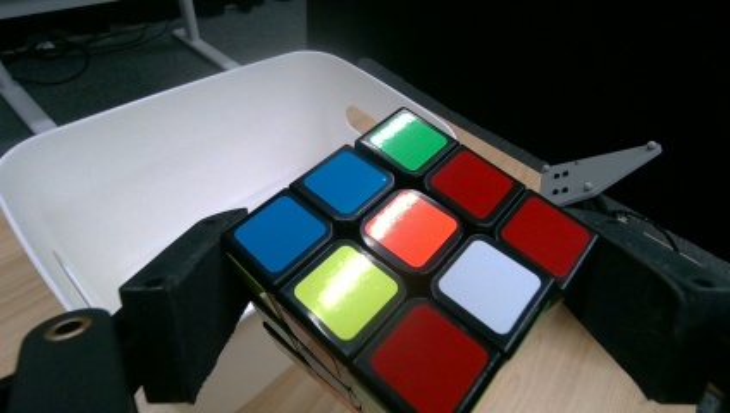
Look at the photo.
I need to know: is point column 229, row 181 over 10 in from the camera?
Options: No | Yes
Yes
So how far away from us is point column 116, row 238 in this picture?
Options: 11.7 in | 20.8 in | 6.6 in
11.7 in
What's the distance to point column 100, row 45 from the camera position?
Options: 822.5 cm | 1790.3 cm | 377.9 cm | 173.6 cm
173.6 cm
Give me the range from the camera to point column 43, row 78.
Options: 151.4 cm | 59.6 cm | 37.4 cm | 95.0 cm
151.4 cm
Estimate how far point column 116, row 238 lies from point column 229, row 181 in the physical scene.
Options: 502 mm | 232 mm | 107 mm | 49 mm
107 mm
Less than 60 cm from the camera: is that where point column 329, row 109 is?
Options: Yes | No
Yes
